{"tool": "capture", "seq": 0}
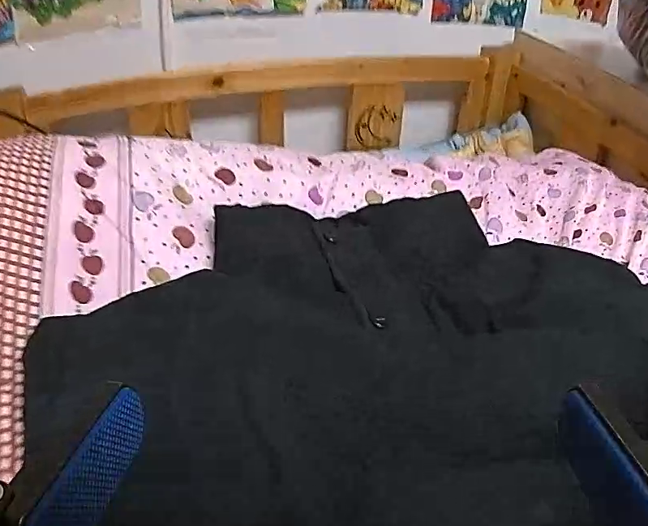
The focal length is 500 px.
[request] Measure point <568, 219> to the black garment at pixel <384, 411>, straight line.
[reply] Approximately 368 mm.
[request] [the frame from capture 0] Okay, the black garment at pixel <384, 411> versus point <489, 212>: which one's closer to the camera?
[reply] The black garment at pixel <384, 411>.
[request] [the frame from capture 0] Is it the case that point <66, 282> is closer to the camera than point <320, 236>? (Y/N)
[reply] Y.
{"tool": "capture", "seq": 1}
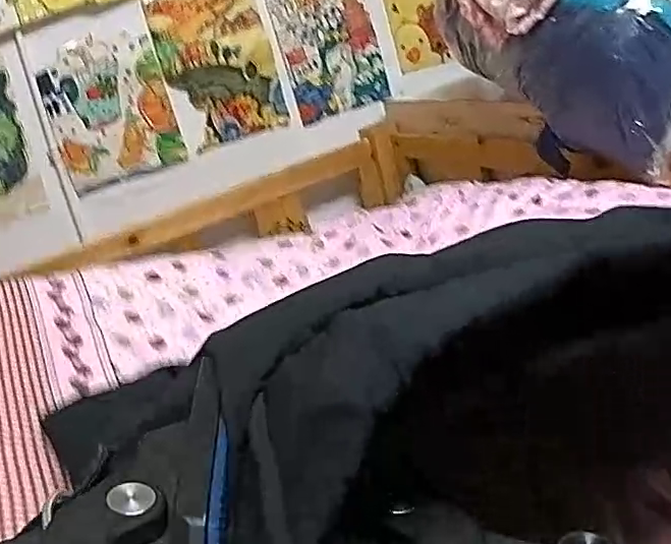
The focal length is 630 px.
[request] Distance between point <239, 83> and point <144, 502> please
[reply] Approximately 1325 mm.
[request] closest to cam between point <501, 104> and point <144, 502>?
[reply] Point <144, 502>.
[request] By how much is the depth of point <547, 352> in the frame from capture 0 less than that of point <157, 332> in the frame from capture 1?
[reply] 391 mm.
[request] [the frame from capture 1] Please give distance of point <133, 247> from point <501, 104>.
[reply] Approximately 776 mm.
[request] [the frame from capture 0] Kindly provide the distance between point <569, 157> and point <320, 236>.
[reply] Approximately 448 mm.
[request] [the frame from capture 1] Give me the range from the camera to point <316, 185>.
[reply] Approximately 1412 mm.
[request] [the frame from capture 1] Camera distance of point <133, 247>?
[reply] Approximately 1230 mm.
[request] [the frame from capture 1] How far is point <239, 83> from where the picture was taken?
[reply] Approximately 1312 mm.
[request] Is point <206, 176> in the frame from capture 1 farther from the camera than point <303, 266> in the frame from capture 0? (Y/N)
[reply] Y.
